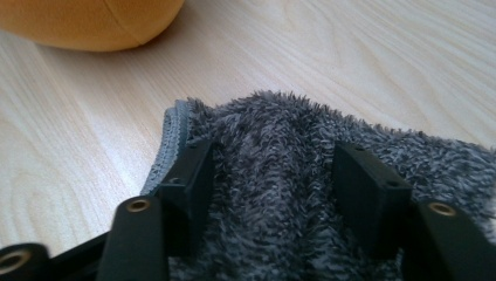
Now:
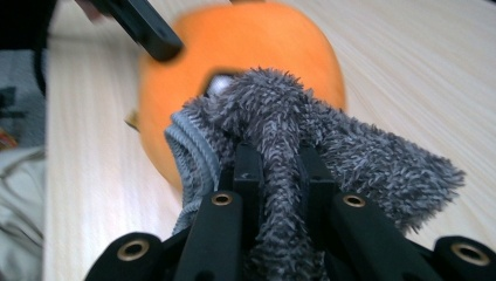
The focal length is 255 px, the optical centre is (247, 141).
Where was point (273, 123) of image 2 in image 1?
moved
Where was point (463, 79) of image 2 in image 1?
out of view
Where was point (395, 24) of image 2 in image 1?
out of view
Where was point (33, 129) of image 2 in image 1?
out of view
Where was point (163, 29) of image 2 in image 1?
moved
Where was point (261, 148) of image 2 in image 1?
moved
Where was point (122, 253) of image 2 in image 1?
on the gripper
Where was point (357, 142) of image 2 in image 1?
moved
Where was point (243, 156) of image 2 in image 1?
on the gripper
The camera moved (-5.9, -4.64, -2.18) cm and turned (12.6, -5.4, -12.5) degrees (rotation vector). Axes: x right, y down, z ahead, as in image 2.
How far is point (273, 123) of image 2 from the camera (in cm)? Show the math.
Same point in image 1: it moved, so can't triangulate
Depth ~ 9.8 cm
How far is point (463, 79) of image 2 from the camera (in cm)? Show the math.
Same point in image 1: out of view, so can't triangulate
Depth ~ 25.0 cm
